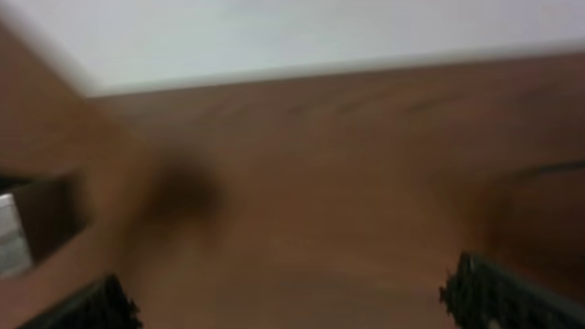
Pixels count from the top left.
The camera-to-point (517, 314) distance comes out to 71 mm.
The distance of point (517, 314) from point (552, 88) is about 451 mm.
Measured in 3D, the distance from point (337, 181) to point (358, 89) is 174 mm.
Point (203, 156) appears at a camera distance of 589 mm.
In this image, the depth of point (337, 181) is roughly 450 mm.
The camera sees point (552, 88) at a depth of 413 mm.
